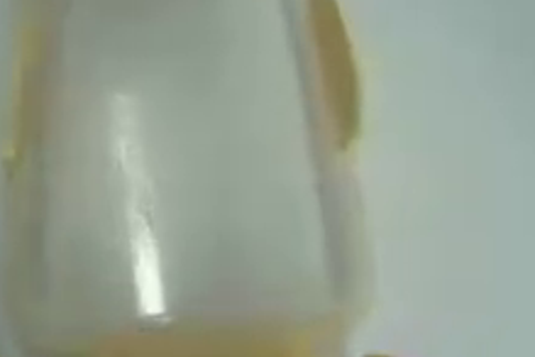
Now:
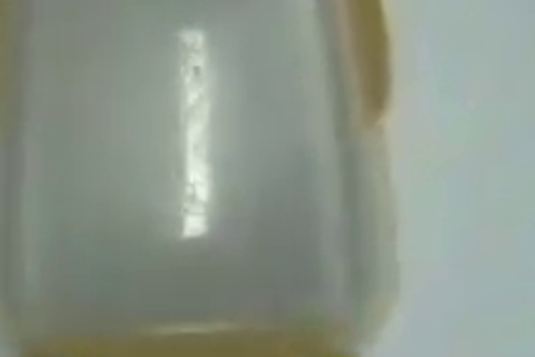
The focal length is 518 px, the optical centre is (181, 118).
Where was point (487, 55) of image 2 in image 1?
[434, 97]
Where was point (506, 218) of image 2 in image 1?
[466, 224]
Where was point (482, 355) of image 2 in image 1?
[464, 338]
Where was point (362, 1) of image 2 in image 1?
[329, 59]
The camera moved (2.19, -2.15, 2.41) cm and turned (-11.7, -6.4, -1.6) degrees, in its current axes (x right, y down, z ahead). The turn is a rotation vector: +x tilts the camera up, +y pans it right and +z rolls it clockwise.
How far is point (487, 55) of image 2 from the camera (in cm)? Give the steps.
Match in image 1: (434, 97)
Lens distortion: too large to triangulate
Estimated depth ~ 14.7 cm
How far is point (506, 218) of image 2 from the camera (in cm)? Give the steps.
Match in image 1: (466, 224)
Lens distortion: too large to triangulate
Estimated depth ~ 13.2 cm
